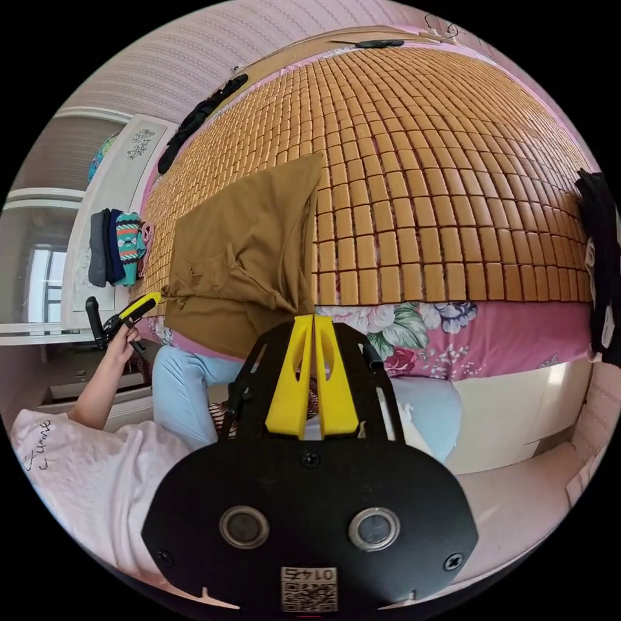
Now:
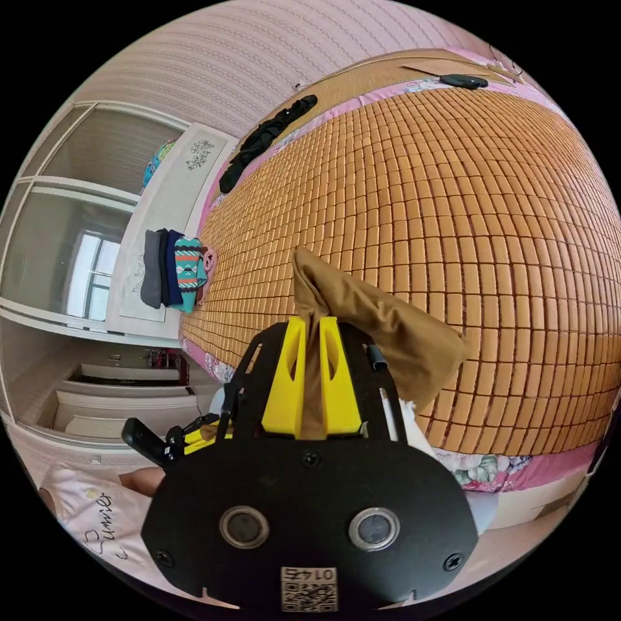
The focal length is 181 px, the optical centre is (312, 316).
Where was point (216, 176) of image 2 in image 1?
[156, 160]
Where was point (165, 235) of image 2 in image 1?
[108, 214]
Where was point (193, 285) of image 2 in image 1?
[134, 256]
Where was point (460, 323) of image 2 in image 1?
[327, 190]
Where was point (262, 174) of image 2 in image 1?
[196, 149]
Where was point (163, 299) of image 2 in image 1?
[108, 276]
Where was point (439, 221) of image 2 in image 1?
[312, 134]
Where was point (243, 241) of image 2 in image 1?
[174, 204]
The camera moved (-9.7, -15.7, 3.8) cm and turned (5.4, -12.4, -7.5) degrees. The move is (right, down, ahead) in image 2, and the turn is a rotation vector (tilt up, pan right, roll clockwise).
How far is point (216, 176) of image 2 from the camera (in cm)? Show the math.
In image 1: (156, 160)
Lens distortion: too large to triangulate
Depth by eye ~ 115.1 cm
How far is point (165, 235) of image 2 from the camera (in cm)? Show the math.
In image 1: (108, 214)
Lens distortion: too large to triangulate
Depth by eye ~ 55.7 cm
